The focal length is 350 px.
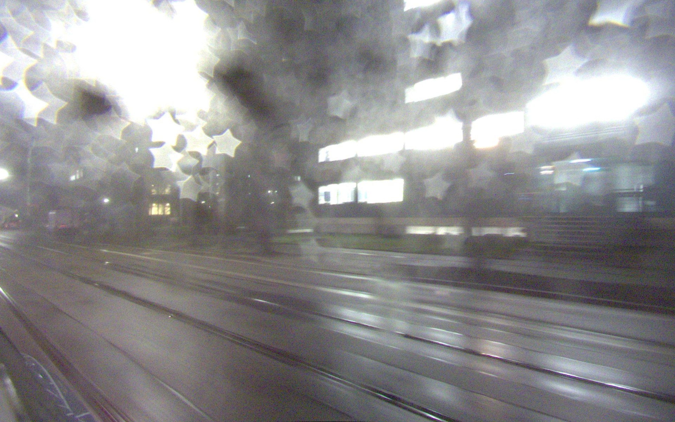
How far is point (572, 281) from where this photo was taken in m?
7.22

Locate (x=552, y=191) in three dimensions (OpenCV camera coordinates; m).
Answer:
(10.37, -0.82, 16.54)

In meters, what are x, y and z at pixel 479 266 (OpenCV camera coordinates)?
(3.51, 1.32, 8.37)

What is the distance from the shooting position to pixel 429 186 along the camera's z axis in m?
26.4

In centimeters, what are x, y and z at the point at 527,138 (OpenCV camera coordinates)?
(952, -337, 1708)

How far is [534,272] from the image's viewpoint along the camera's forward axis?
309 inches

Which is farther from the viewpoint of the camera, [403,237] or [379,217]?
[379,217]

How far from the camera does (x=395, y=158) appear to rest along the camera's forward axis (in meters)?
24.1

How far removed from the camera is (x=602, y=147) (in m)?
15.2

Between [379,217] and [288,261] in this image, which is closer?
[288,261]

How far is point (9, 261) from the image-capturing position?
39.2ft

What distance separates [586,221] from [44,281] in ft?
63.9

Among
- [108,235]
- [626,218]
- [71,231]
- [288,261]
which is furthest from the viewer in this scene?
[71,231]

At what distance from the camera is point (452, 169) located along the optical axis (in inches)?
840

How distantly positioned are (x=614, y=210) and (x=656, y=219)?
54.6 inches

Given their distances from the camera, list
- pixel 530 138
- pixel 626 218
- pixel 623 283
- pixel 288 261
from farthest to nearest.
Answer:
pixel 530 138, pixel 626 218, pixel 288 261, pixel 623 283

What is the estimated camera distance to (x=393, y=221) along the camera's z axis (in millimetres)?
24116

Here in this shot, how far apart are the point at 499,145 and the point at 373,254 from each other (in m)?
11.4

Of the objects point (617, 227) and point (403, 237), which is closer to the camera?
point (617, 227)

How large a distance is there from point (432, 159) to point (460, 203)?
10.7 ft

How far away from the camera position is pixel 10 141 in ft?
80.2

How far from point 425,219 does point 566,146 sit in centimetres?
872

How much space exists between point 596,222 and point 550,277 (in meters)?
10.5
